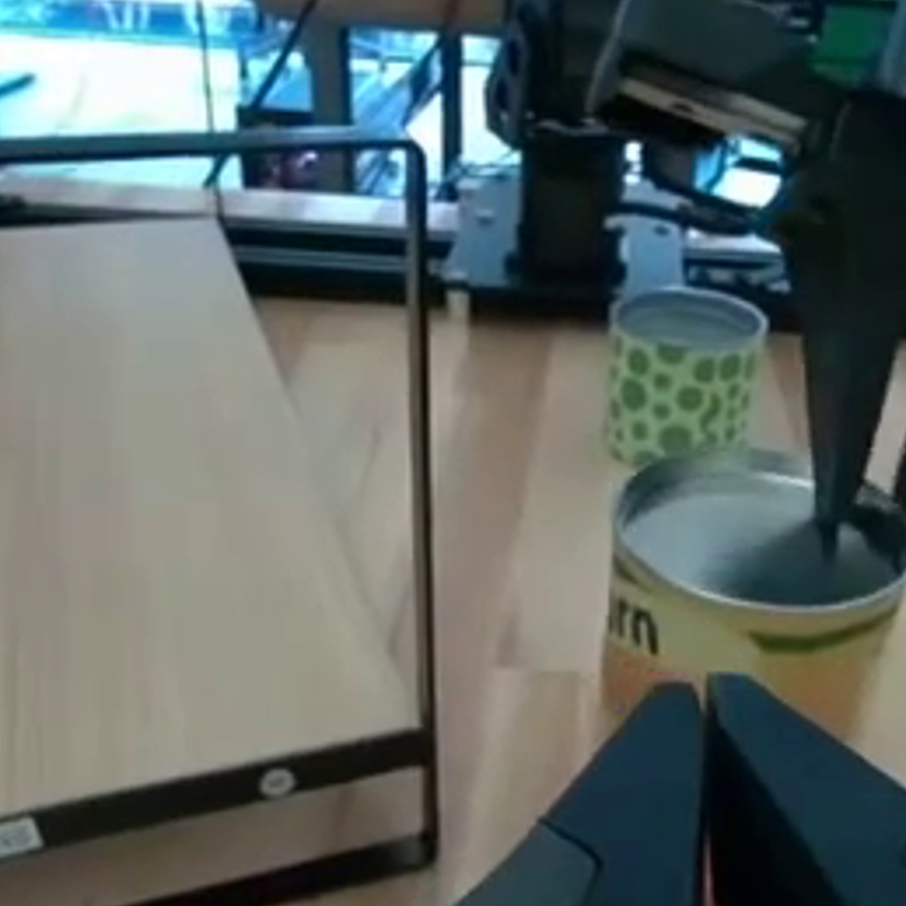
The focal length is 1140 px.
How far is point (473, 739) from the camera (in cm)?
33.0
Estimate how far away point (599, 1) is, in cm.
51.6
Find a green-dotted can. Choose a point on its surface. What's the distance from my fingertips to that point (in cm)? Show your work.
Where the fingertips would meet: pixel (697, 727), depth ≈ 11.0 cm
Green-dotted can: pixel (687, 330), depth ≈ 46.0 cm
Ahead = object depth - fingertip depth = 46.0 - 11.0 = 35.0 cm
Right of the fingertips ≈ 2.9 cm
Down from the fingertips ≈ -9.9 cm
Straight-line distance = √(ahead² + right² + down²) = √(35.0² + 2.9² + (-9.9)²) = 36.5 cm
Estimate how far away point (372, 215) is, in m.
0.692
